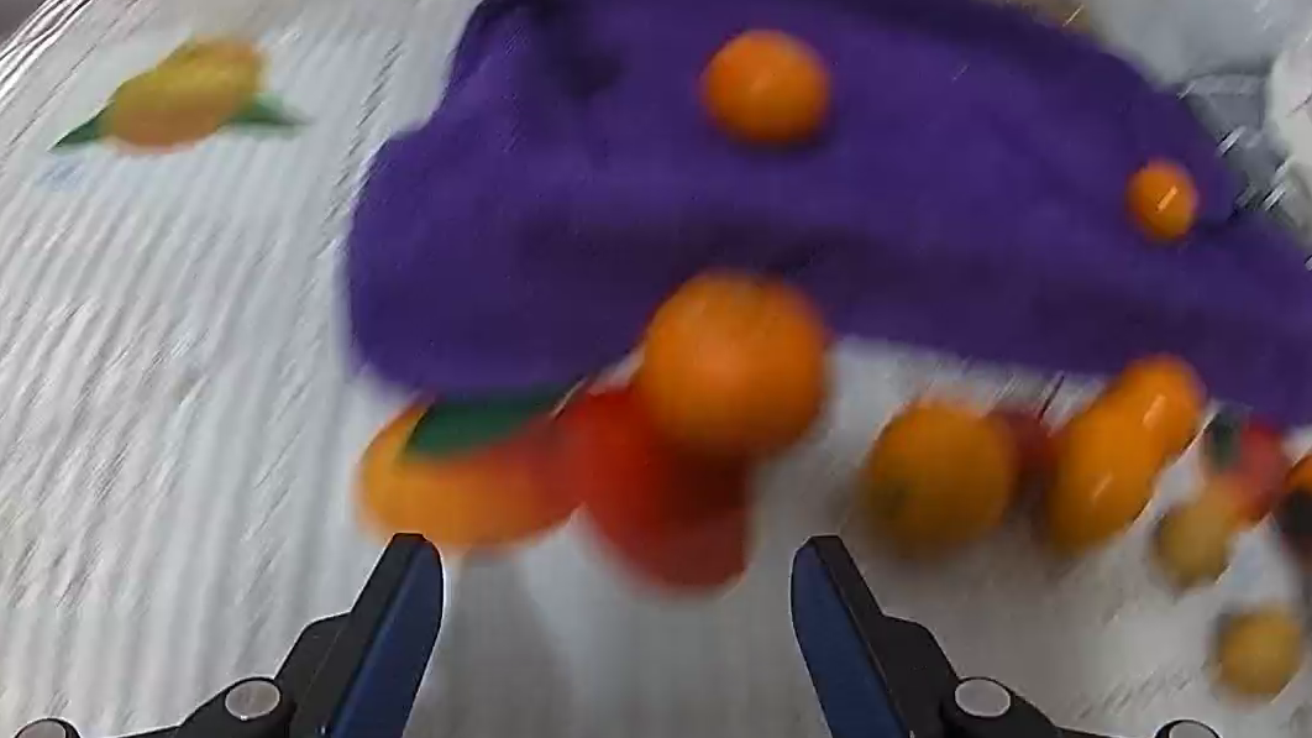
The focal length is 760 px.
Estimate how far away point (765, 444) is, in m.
0.154
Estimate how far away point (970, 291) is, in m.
0.181
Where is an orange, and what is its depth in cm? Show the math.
Pixel: (736, 350)
Edge pixels: (642, 345), (827, 387)
Span in the image = sqrt((827 - 642)**2 + (387 - 345)**2) = 190 px
Physical span ~ 4.0 cm
Distance = focal length * physical span / span in the image = 760 * 4.0 / 190 = 16.0 cm
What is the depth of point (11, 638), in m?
0.106
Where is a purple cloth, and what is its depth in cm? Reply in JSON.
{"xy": [571, 182], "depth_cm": 15.4}
